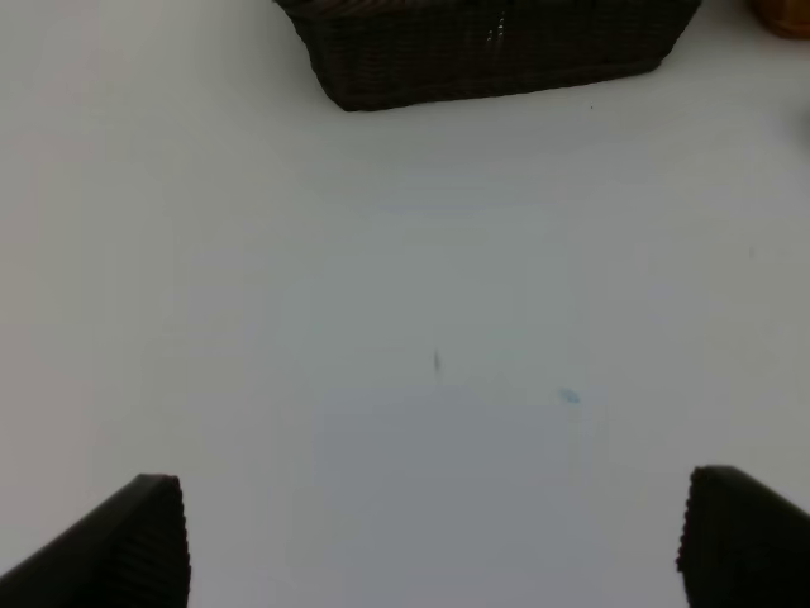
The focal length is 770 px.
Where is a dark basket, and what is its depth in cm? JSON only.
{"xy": [381, 53], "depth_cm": 48.1}
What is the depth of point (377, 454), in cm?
38.3
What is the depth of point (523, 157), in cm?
50.6
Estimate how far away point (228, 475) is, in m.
0.38
